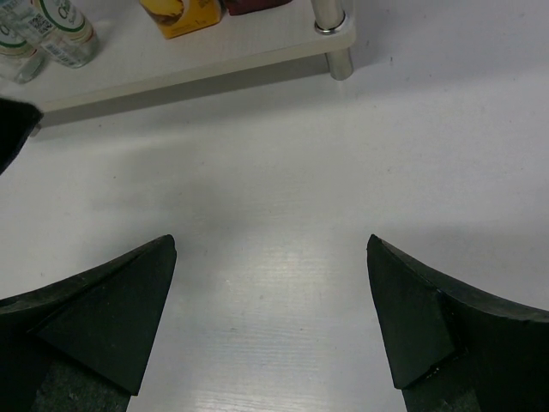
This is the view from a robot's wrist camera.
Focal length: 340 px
Operator: How far is the shelf leg @ x=330, y=16 in front of your fingers, counting only the gripper's forward direction? No need to be exact.
Robot: roughly 224 millimetres
Operator: Along the approach vector, what's the offset from the TCP to the bottle @ x=52, y=25? No need to be exact.
Robot: roughly 285 millimetres
Operator: Relative to my fingertips, how far to the side is the shelf leg @ x=330, y=16? No need to be exact.
Robot: right 45 millimetres
Operator: How much do the fingers need to go left or right to get in line with the bottle @ x=52, y=25? No need to be exact.
Robot: left 237 millimetres
